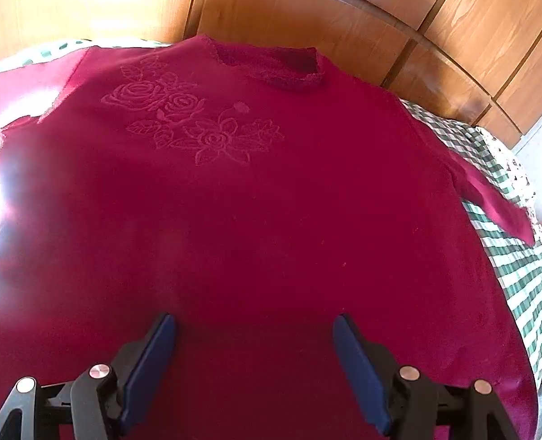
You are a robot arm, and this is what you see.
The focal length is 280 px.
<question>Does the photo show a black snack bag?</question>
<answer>no</answer>
<question>Can you tell how much farther the camera is from the spot at pixel (345, 85) than from the spot at pixel (286, 129)? (Unit: inches) Number only.</question>
<answer>3.4</answer>
<question>Where in the image can you see a red sweater? Write "none" for anything that's not in the picture.</question>
<answer>(244, 227)</answer>
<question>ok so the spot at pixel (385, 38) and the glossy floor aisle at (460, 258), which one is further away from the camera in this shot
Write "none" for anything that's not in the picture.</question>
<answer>none</answer>
